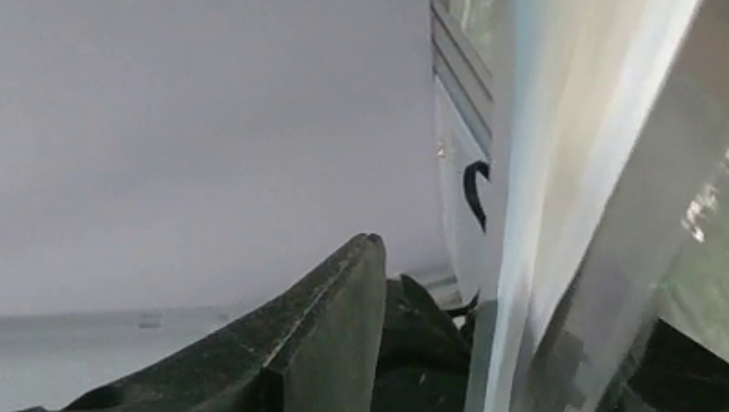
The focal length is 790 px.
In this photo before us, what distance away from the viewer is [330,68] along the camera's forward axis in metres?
0.599

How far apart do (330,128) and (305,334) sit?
54.3 centimetres

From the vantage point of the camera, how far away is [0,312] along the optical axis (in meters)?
0.673

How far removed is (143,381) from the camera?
0.284 feet

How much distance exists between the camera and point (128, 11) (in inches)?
21.05

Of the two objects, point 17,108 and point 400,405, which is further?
point 17,108

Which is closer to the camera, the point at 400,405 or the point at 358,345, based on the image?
the point at 358,345

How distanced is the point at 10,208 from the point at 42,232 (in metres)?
0.031

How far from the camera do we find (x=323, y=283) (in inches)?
4.65

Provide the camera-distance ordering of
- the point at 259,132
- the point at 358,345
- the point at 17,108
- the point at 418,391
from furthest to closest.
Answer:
the point at 259,132
the point at 17,108
the point at 418,391
the point at 358,345

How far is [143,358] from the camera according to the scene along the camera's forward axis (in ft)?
1.123

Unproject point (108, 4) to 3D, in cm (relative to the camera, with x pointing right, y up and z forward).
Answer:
(-16.0, 12.9, 52.9)

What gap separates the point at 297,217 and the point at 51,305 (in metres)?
0.202

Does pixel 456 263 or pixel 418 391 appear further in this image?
pixel 456 263

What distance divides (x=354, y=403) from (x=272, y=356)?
0.125 ft

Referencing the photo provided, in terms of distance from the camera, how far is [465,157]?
58.8 centimetres

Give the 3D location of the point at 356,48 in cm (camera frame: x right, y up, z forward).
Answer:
(-0.4, 11.8, 59.3)

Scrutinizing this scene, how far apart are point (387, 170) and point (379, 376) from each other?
0.351 metres

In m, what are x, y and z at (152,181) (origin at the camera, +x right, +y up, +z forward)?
(-0.155, 0.020, 0.625)

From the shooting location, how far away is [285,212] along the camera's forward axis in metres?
0.676

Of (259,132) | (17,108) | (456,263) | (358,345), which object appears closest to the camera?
(358,345)

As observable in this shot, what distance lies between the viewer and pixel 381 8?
0.573 metres

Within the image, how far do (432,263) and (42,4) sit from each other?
39.8cm
